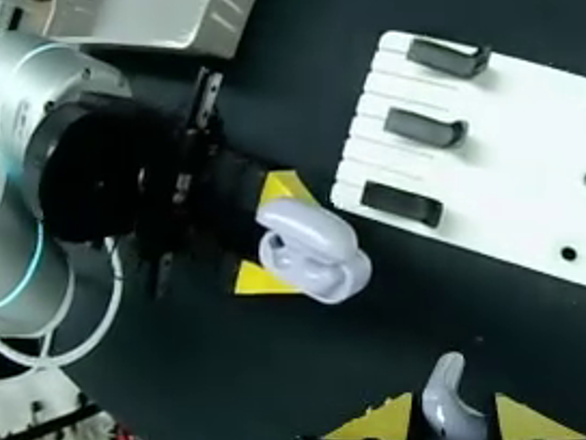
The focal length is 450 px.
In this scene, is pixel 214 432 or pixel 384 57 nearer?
pixel 384 57

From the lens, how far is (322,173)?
404 millimetres

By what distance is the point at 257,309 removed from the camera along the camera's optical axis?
1.436 feet

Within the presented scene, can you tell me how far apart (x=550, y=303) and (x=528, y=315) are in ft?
0.07

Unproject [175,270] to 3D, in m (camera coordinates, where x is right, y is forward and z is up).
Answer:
(-0.132, 0.491, -0.053)

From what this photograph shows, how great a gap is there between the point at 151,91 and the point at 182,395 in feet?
1.14

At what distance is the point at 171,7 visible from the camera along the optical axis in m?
0.52

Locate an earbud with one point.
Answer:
(447, 404)

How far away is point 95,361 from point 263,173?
1.643ft

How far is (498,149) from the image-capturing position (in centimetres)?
32.1

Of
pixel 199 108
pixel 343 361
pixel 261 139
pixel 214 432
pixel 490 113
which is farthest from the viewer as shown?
pixel 214 432

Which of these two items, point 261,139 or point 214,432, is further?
point 214,432

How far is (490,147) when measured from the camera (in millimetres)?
324

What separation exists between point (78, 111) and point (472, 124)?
0.920 ft

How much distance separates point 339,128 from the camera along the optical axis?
39.7 centimetres

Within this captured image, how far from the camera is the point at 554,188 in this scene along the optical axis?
0.30m

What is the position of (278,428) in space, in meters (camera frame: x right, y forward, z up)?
(-0.026, 0.431, -0.207)

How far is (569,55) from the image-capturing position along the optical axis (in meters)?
0.30
